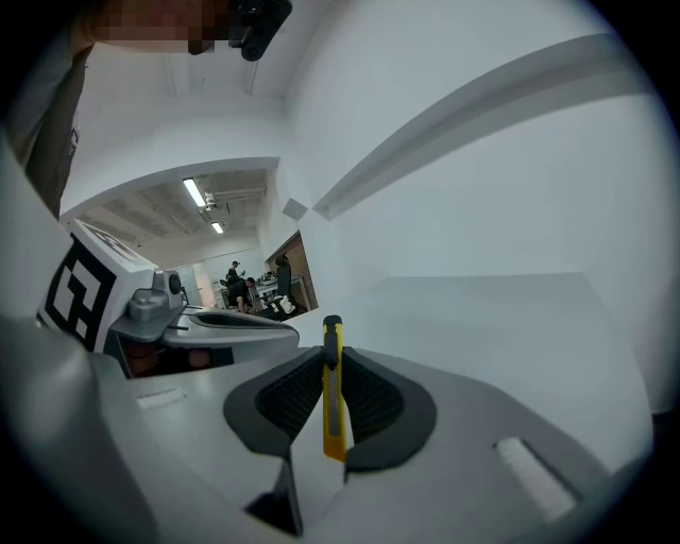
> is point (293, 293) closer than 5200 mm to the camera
yes
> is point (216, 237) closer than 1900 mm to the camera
no
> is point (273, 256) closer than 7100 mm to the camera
yes
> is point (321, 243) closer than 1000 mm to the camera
no
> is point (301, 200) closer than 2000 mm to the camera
yes
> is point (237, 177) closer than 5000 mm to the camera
yes
